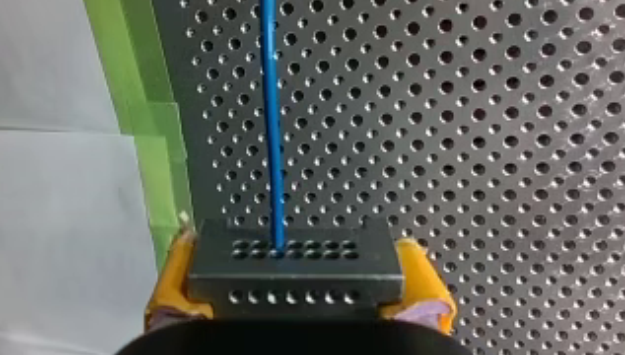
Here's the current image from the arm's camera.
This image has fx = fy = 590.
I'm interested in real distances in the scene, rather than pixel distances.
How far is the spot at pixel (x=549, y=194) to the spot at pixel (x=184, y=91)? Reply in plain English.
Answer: Approximately 26.6 cm.
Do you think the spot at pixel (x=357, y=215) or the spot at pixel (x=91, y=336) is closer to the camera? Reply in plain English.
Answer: The spot at pixel (x=357, y=215) is closer.
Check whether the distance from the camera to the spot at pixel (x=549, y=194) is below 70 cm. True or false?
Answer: True.
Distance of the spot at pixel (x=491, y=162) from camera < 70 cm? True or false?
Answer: True.
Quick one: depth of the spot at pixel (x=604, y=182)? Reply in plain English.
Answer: Its depth is about 40.4 cm.
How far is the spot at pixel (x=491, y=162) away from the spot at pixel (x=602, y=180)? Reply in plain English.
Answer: Straight line: 7.1 cm.
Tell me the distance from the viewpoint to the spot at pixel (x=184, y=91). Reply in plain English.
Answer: I'd estimate 42.9 cm.
